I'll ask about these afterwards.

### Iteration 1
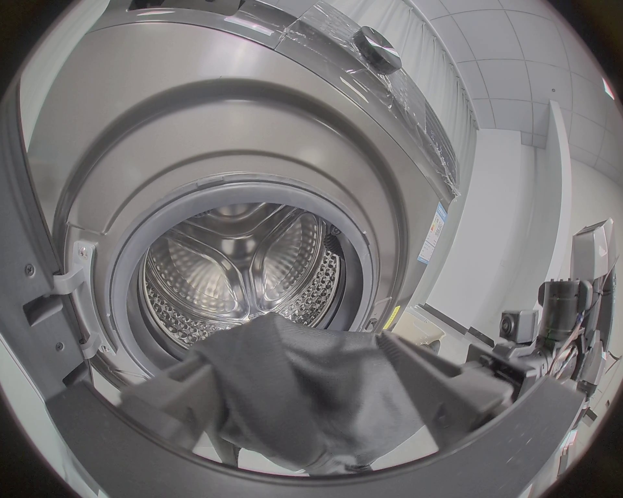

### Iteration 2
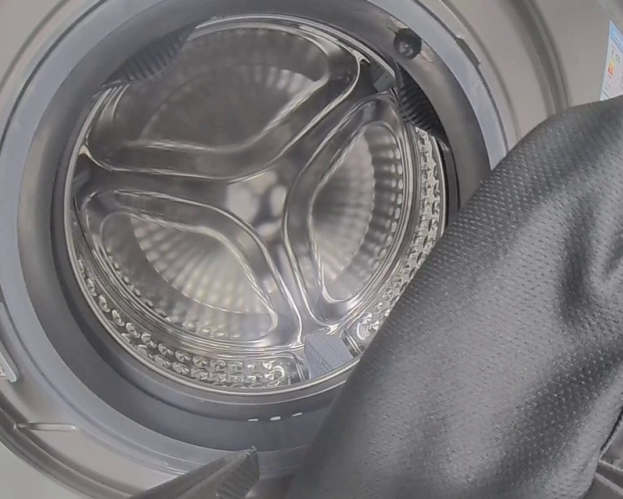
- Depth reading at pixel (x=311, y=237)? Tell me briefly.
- Depth: 471 millimeters.
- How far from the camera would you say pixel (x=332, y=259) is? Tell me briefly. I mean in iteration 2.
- Roughly 502 millimeters.
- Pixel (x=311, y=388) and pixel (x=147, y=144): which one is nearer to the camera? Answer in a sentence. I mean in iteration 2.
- Pixel (x=311, y=388) is in front.
